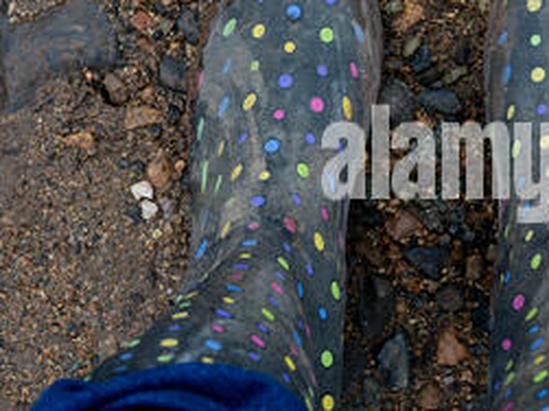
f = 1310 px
Question: Give me the range from the camera to the pebble at pixel 55,49.
[A] 489 mm
[B] 1262 mm
[C] 786 mm
[D] 305 mm
Answer: [C] 786 mm

Question: camera to pixel 243,151 distance pls
[A] 2710 mm
[B] 1151 mm
[C] 750 mm
[D] 1766 mm
Answer: [C] 750 mm

Question: Please tell me the depth of the dark pebble at pixel 375,307 as seen from the camera.
[A] 1598 mm
[B] 3234 mm
[C] 790 mm
[D] 391 mm
Answer: [C] 790 mm

Question: How much distance lies between pixel 329,256 and the pebble at pixel 55,49, point to point?
[A] 366 mm
[B] 623 mm
[C] 1062 mm
[D] 214 mm
Answer: [D] 214 mm

